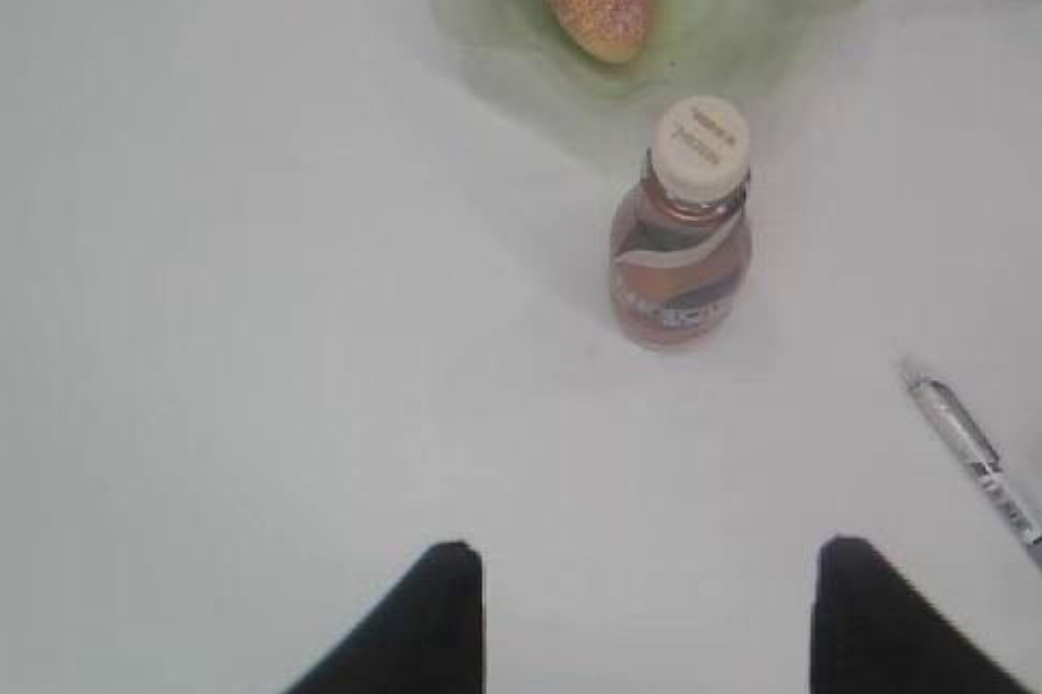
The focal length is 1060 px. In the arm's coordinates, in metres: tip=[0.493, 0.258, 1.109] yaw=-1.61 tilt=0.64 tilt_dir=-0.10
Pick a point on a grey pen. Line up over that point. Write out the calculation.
Grey pen: at (939, 403)
Spot straight below the gripper: (602, 629)
Offset right in the image ~ 0.150 m
Offset up in the image ~ 0.100 m
Image right, in the arm's axes = (cos(yaw), sin(yaw)) = (cos(-1.61), sin(-1.61)) = (-0.039, -0.999)
Image up, in the arm's axes = (-sin(yaw), cos(yaw)) = (0.999, -0.039)
Move = offset right * image right + offset up * image up = 0.150 * (-0.039, -0.999) + 0.100 * (0.999, -0.039) = (0.094, -0.154) m
Goal = tip + move = (0.493, 0.258) + (0.094, -0.154) = (0.587, 0.104) m
Distance to move = sqrt(0.094**2 + (-0.154)**2) = 0.180 m
Lined up to begin with (within 0.02 m)? 0.180 >= 0.02, so no
